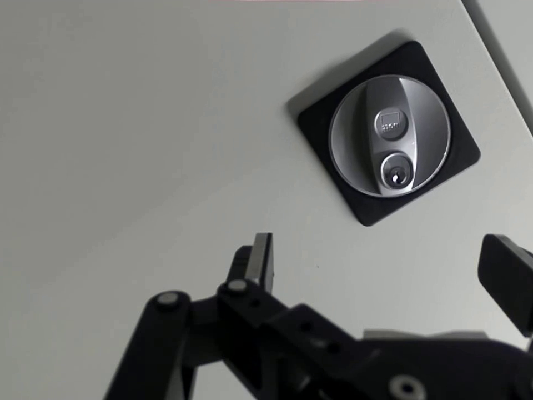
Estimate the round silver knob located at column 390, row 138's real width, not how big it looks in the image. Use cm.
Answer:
Roughly 7.4 centimetres.
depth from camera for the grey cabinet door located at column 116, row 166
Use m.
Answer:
Roughly 0.245 metres.
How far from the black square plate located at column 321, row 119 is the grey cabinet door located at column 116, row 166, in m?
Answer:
Roughly 0.135 metres.
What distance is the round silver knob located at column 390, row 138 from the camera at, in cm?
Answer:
Roughly 22.5 centimetres.
